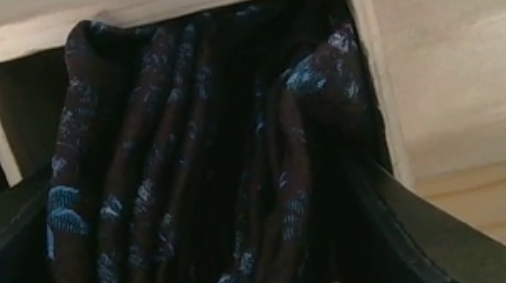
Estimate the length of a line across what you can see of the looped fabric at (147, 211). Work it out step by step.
Real span ≈ 4.8 cm
Endpoints: (49, 200), (327, 233)
Apparent span = sqrt((327 - 49)^2 + (233 - 200)^2) = 280 px
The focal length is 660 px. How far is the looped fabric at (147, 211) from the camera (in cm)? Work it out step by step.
Depth = focal length * real span / apparent span = 660 * 4.8 / 280 = 11.3 cm
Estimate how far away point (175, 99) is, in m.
0.115
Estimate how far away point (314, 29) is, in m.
0.122
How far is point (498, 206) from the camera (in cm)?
16.4
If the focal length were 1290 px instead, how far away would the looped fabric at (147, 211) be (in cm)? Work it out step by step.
Depth = focal length * real span / apparent span = 1290 * 4.8 / 280 = 22.1 cm
